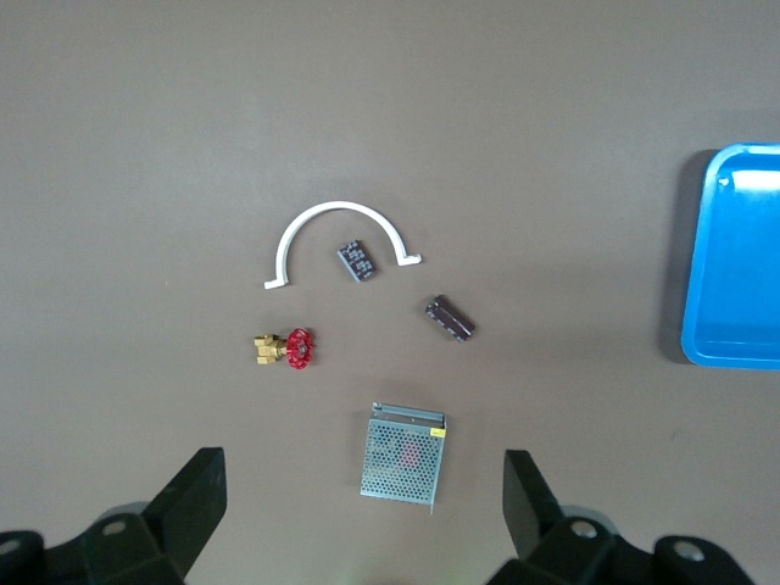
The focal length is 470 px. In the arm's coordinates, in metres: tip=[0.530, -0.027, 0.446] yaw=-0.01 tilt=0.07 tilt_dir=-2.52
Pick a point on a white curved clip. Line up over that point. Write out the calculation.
White curved clip: at (402, 256)
Where the gripper would land: (407, 299)
Error right in the image ≈ -0.003 m
Error up in the image ≈ 0.057 m
Image right, in the arm's axes = (cos(yaw), sin(yaw)) = (cos(-0.01), sin(-0.01)) = (1.000, -0.010)
Image up, in the arm's axes = (-sin(yaw), cos(yaw)) = (0.010, 1.000)
Move = error right * image right + error up * image up = -0.003 * (1.000, -0.010) + 0.057 * (0.010, 1.000) = (-0.002, 0.057) m
New position = tip + move = (0.530, -0.027) + (-0.002, 0.057) = (0.528, 0.030) m
Distance to move = sqrt((-0.002)^2 + 0.057^2) = 0.057 m
Lined up already (within 0.02 m)? 0.057 >= 0.02, so no
